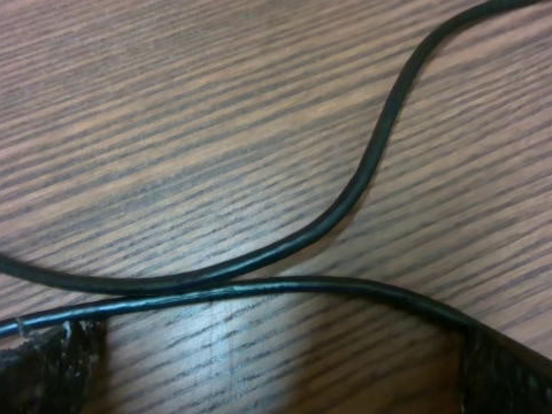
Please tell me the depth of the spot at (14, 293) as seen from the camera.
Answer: 4.2 inches
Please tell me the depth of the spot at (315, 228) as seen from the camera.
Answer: 4.1 inches
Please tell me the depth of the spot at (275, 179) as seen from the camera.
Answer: 4.4 inches
